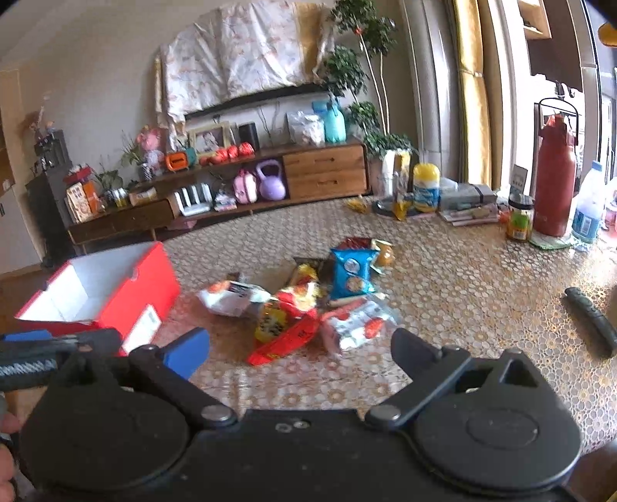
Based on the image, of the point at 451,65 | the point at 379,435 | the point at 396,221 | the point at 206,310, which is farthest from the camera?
the point at 451,65

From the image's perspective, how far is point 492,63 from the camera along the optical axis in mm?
1019

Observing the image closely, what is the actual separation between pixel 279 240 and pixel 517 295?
0.491 metres

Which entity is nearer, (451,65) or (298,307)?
(298,307)

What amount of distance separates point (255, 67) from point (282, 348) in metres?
1.813

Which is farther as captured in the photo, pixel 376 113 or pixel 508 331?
pixel 376 113

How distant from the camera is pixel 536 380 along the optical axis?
0.062m

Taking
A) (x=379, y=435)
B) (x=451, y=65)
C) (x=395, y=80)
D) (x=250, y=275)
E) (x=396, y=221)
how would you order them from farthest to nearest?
(x=395, y=80) > (x=451, y=65) > (x=396, y=221) > (x=250, y=275) > (x=379, y=435)

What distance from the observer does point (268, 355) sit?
35.0cm

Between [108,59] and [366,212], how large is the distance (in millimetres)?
2454

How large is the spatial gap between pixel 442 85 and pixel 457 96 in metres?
0.112

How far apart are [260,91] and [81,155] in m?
1.783

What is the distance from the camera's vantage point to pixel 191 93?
165.7 centimetres

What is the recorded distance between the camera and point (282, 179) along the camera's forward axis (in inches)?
70.00

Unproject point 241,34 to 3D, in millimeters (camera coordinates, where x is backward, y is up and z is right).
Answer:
(-1387, 1471, -390)

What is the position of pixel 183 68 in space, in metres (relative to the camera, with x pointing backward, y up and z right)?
(-1.551, 1.375, -0.837)

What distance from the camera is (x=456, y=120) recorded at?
1375 millimetres

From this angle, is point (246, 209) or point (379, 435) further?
point (246, 209)

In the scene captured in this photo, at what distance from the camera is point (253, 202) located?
1.862 metres

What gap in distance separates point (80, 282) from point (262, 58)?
5.515ft

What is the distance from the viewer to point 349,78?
1450 mm

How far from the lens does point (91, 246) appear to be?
2157 millimetres

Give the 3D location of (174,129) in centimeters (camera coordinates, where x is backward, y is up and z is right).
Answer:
(-172.7, 95.1, -90.6)
